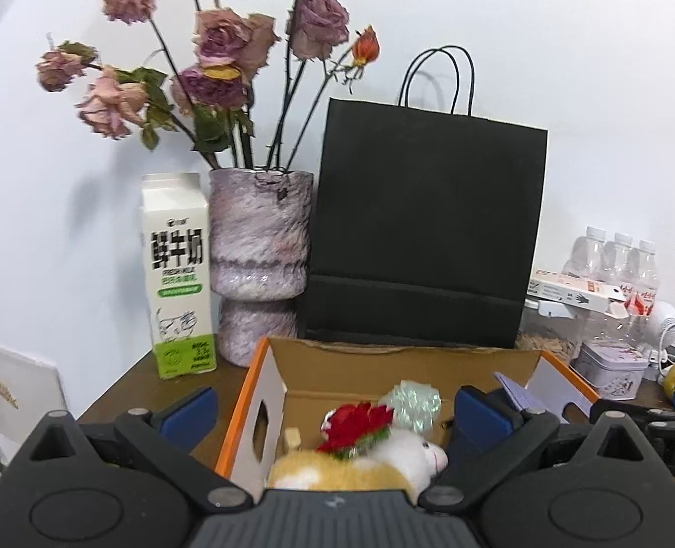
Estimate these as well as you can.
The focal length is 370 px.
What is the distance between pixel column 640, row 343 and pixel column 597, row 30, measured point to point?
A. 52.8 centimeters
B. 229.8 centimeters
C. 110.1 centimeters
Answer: A. 52.8 centimeters
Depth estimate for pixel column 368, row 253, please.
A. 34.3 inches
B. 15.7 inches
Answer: B. 15.7 inches
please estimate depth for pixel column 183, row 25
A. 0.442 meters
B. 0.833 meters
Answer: A. 0.442 meters
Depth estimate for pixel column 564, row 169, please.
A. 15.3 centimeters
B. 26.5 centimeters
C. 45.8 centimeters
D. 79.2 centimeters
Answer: C. 45.8 centimeters
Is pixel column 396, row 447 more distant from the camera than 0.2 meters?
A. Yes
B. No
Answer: A. Yes
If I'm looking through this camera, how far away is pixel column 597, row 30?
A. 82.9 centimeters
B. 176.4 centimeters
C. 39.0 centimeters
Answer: C. 39.0 centimeters
